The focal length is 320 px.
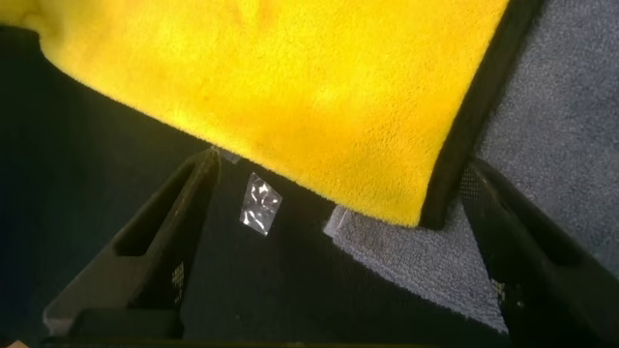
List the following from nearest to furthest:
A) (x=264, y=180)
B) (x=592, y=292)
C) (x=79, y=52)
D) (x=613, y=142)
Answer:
1. (x=592, y=292)
2. (x=613, y=142)
3. (x=264, y=180)
4. (x=79, y=52)

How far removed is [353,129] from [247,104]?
54 millimetres

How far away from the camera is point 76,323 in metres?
0.062

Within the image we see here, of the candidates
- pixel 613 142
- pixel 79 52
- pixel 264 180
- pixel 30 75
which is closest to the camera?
pixel 613 142

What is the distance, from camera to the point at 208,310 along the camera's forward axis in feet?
0.574

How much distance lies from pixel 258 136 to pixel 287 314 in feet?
0.296

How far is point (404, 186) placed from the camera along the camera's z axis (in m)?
0.127

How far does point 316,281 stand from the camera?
0.497 ft

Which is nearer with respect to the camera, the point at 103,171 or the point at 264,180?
the point at 264,180

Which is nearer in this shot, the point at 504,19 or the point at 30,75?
the point at 504,19

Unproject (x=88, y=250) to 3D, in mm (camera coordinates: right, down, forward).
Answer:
(-142, 48, 202)

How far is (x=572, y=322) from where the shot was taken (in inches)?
2.58

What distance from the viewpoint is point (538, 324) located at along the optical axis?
0.252 ft

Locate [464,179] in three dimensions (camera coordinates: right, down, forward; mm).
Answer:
(58, 1, 115)

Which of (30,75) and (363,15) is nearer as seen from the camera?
(363,15)

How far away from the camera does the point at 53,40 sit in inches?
7.30

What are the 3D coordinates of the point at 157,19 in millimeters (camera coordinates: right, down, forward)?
(-78, -81, 161)

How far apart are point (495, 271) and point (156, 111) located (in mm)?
170

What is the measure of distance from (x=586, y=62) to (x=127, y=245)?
15.4 centimetres

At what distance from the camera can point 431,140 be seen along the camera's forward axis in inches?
4.80

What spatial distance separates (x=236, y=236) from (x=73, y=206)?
122 millimetres

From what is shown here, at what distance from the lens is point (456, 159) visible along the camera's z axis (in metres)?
0.120
